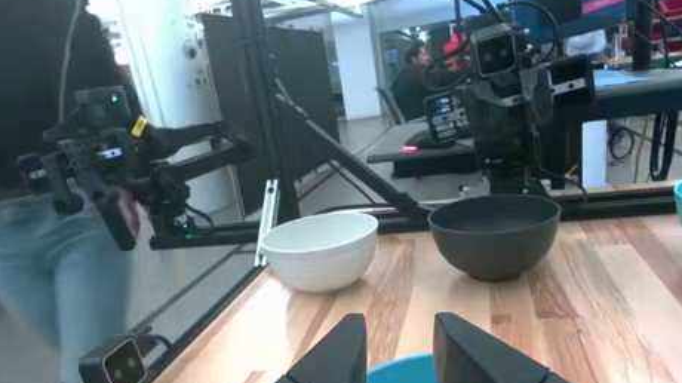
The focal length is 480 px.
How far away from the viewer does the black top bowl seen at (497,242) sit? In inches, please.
Approx. 19.8 inches.
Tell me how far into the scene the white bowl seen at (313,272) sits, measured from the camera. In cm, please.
Approx. 55.9 centimeters.
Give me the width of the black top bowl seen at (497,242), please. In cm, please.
Approx. 12.6 centimeters.
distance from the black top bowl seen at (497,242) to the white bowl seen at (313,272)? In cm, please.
Approx. 20.7 centimeters.
